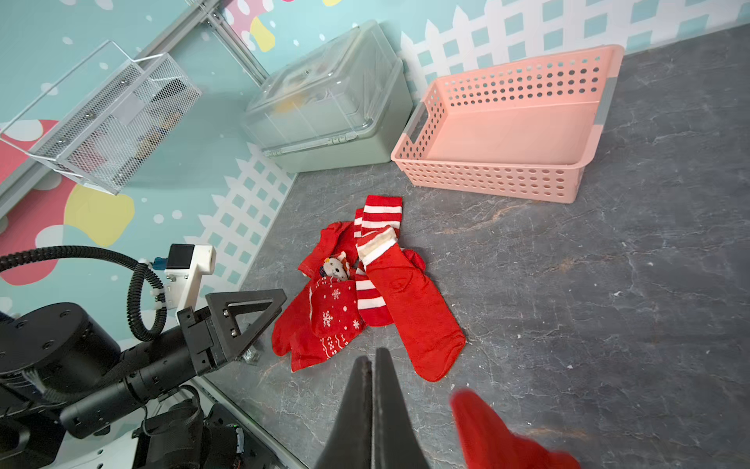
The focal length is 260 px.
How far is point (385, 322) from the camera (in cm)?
42.6
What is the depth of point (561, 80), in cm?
43.7
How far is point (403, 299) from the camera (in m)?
0.42
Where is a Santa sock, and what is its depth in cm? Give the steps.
Location: (381, 215)
Opposite edges: (363, 215), (401, 217)
Apparent span = √((401 − 363)² + (217 − 215)²) = 38 px
Actual span ≈ 7.8 cm
Depth = focal length × actual span / apparent span = 260 × 7.8 / 38 = 53.4 cm
